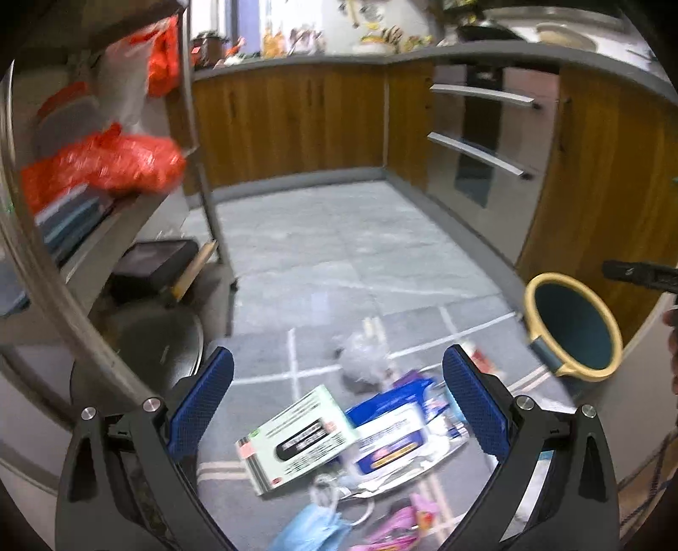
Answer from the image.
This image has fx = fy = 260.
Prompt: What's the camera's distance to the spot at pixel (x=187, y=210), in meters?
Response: The camera is 1.327 metres from the spot at pixel (x=187, y=210).

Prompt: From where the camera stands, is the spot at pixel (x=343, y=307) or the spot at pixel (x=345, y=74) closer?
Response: The spot at pixel (x=343, y=307) is closer.

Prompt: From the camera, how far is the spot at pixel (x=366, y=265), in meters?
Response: 0.888 metres.

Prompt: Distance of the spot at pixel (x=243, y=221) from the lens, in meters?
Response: Roughly 1.181 metres.

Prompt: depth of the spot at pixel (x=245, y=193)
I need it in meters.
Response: It's roughly 1.391 metres from the lens.

